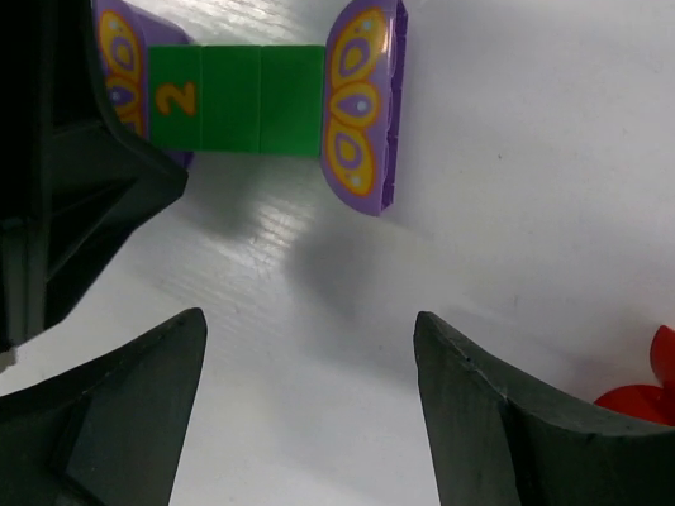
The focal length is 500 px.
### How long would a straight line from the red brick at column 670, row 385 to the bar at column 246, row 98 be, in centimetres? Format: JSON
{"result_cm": 16.5}

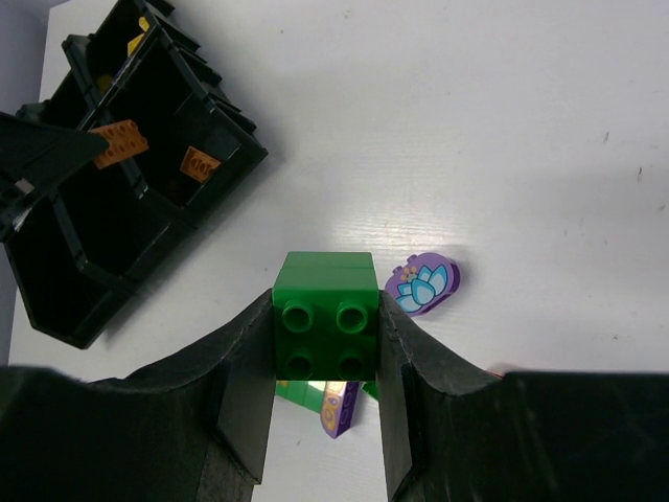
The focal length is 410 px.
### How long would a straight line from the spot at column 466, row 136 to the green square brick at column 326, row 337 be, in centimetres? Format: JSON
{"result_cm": 29.0}

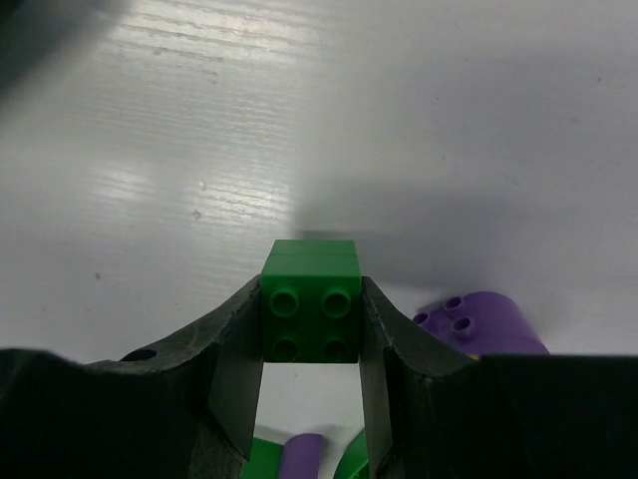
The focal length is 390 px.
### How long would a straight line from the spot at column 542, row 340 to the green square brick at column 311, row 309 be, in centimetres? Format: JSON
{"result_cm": 12.4}

